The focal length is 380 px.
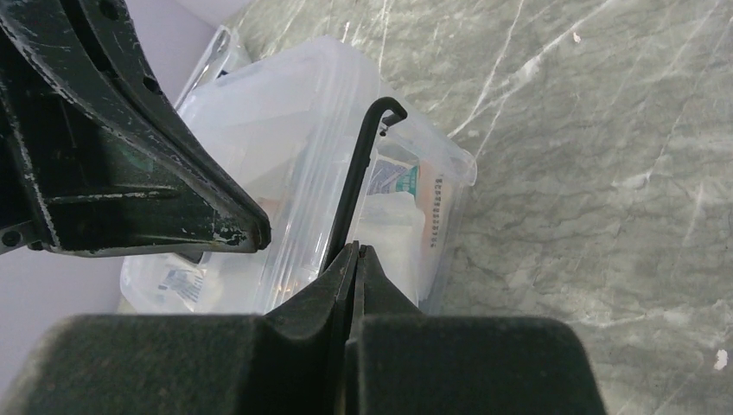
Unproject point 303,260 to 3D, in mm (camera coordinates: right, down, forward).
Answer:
(-27, 22, 148)

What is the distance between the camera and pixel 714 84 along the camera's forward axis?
17.7 cm

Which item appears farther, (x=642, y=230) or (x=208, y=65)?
(x=208, y=65)

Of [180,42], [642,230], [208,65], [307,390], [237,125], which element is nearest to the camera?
[307,390]

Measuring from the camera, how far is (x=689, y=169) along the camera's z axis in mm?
174

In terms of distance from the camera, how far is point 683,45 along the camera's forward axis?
191 millimetres

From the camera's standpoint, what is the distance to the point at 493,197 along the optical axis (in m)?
0.239

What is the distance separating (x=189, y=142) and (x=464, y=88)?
0.206 metres

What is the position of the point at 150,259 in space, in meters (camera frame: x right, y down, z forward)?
(-0.154, 0.037, 0.258)

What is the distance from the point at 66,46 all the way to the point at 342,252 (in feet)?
0.402

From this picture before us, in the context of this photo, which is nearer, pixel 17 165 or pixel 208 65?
pixel 17 165

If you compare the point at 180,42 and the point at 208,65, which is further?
the point at 180,42

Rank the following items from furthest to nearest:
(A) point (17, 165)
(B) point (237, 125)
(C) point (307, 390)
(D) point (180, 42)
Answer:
(D) point (180, 42), (B) point (237, 125), (A) point (17, 165), (C) point (307, 390)

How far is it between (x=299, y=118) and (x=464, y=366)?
150 mm

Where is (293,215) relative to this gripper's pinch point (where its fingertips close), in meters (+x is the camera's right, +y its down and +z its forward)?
(-0.026, -0.015, 0.002)

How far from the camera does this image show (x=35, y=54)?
0.402 ft

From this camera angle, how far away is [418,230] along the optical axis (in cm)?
22.4

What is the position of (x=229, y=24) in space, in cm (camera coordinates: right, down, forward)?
(-29.5, -37.1, 76.3)

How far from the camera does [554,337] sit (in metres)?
0.032

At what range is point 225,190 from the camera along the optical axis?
0.143 meters

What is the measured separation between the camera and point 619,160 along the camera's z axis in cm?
19.6

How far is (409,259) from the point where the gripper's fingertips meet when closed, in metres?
0.081

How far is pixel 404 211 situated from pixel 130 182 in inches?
5.52

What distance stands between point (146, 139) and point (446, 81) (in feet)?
0.747

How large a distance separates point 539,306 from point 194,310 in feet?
0.619

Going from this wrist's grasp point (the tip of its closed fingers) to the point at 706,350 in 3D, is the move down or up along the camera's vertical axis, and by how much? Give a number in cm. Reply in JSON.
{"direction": "down", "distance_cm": 4.1}

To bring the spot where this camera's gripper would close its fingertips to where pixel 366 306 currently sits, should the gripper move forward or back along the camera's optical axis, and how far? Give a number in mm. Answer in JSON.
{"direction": "back", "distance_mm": 64}
